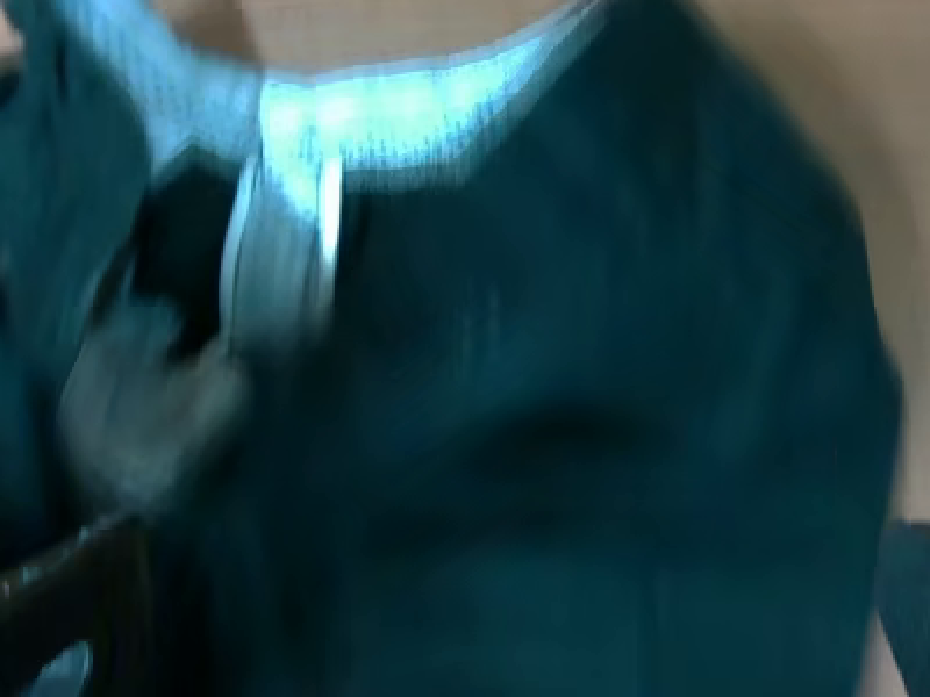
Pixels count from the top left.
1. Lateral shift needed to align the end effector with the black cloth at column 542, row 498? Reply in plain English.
0.3 cm to the right to line up with the black cloth at column 542, row 498.
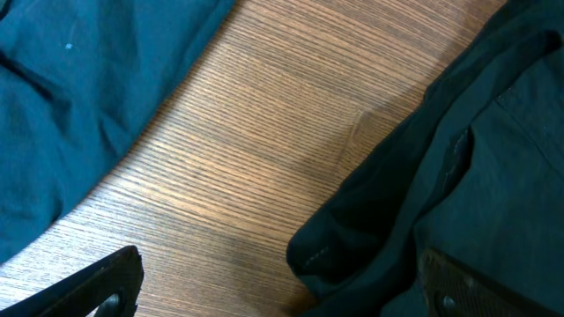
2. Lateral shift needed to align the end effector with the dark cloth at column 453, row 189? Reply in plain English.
11.1 cm to the right to line up with the dark cloth at column 453, row 189.
